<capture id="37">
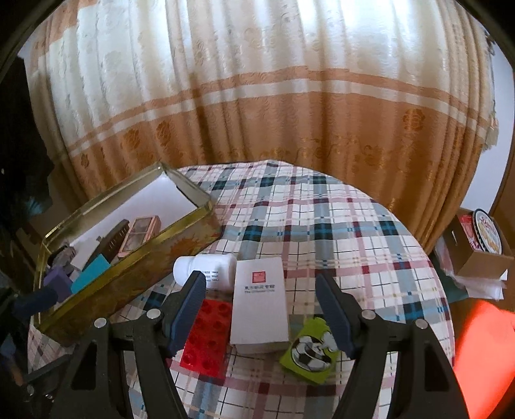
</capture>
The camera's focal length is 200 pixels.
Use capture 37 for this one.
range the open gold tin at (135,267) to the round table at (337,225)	0.22 m
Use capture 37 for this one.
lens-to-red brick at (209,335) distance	0.13 m
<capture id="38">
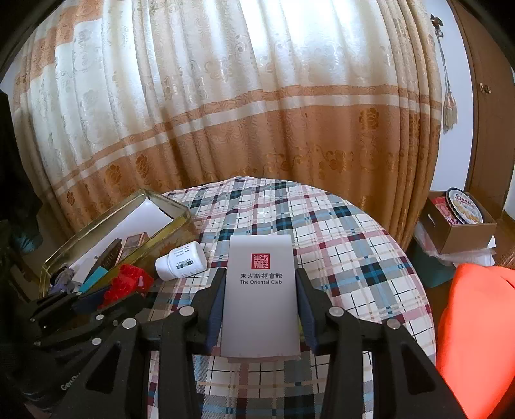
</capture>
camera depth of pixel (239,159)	0.55 m
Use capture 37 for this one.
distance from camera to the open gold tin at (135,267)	0.16 m
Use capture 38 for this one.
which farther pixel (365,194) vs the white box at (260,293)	Pixel (365,194)
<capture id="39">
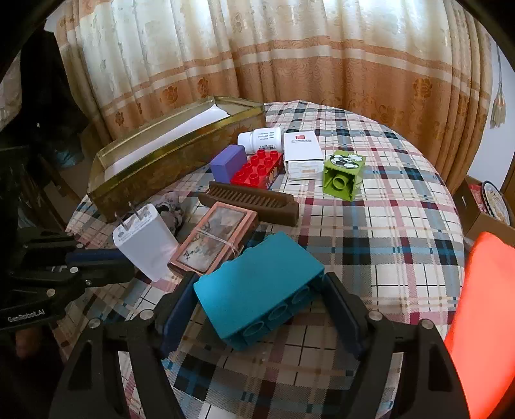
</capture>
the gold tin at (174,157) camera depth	0.22 m
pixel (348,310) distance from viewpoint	0.08 m
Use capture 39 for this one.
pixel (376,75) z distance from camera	0.42 m
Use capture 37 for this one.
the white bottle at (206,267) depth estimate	0.16 m
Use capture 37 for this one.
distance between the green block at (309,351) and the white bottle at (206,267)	0.10 m
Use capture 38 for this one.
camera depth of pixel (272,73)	0.43 m
